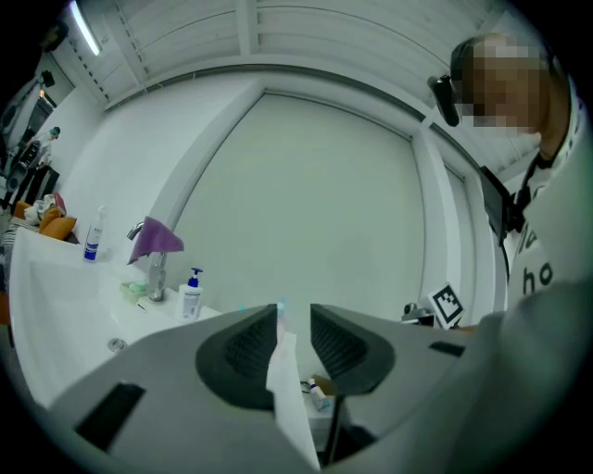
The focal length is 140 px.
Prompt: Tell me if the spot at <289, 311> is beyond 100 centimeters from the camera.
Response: No

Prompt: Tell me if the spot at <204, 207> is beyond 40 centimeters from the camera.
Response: Yes

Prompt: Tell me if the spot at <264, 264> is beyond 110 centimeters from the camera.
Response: No

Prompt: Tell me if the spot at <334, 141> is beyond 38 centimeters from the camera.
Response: Yes

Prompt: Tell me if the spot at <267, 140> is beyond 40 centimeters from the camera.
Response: Yes

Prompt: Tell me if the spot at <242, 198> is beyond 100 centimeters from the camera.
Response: No

